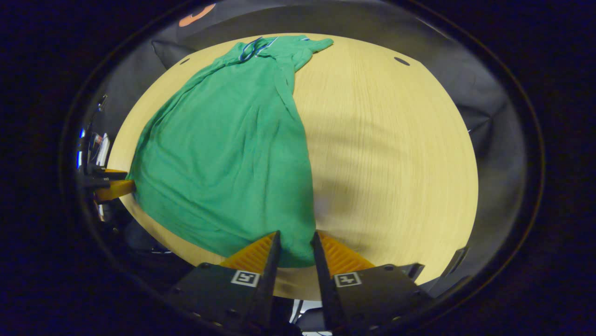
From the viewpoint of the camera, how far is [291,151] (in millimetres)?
157

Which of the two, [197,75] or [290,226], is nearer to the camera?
[290,226]

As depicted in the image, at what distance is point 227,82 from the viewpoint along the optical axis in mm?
195

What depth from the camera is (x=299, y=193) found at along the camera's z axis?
0.475 ft

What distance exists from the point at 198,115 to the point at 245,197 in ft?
0.530

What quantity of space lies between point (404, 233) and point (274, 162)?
0.178 meters

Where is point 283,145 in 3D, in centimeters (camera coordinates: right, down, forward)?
(-1.7, -3.2, 16.0)

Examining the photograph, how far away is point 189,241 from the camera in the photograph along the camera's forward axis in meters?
0.130

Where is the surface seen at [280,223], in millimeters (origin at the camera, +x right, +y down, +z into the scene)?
(-18, 57, 136)

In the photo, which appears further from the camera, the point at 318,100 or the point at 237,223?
the point at 318,100

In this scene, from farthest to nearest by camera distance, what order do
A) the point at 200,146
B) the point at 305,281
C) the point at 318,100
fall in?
1. the point at 318,100
2. the point at 200,146
3. the point at 305,281

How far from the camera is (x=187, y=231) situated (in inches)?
5.19

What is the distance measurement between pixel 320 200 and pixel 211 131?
0.545 ft

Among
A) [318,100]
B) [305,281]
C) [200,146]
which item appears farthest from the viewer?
[318,100]

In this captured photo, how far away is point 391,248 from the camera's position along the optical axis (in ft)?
0.408

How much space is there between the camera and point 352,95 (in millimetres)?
185

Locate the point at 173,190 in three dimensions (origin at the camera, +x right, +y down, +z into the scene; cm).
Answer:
(-16.2, 2.7, 14.1)

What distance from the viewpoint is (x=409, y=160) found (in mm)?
153

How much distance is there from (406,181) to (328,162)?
0.102 meters

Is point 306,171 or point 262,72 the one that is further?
point 262,72

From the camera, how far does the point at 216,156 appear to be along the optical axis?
0.512ft

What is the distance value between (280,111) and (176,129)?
0.559 feet

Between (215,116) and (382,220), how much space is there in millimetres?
256
